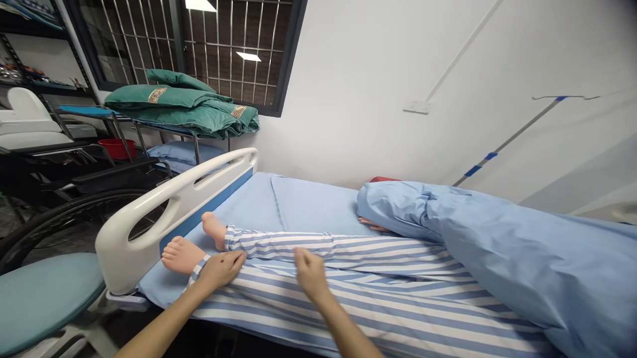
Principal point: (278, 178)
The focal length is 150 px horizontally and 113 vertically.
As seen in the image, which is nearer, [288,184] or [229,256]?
[229,256]

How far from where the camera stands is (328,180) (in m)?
1.204

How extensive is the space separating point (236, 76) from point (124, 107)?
1.407 meters

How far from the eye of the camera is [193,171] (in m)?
0.486

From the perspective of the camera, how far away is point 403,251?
507 millimetres

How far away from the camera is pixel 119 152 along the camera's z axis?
1390mm

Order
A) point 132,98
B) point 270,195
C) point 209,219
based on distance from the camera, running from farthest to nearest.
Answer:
point 132,98
point 270,195
point 209,219

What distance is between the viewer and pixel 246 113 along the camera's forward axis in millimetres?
1108

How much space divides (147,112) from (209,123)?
1.612ft

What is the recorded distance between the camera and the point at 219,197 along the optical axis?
67.7cm

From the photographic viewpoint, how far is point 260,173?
3.515 ft

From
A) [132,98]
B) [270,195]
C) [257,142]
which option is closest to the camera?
[270,195]

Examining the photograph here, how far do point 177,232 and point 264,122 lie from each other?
4.057 ft

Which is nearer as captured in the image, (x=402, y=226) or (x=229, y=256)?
(x=229, y=256)

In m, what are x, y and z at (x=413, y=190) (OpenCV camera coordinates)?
(0.558, 0.068, 0.638)

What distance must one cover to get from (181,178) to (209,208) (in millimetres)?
235

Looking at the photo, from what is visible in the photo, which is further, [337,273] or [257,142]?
[257,142]

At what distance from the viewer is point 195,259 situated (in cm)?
36.6

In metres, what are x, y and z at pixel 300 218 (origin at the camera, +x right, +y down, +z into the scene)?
(0.098, 0.240, 0.693)

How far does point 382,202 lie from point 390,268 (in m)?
0.302

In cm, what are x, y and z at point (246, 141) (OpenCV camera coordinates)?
(-31.5, -47.6, 150.9)

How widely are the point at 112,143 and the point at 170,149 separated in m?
0.545

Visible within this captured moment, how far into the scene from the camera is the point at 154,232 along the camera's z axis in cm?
41.2
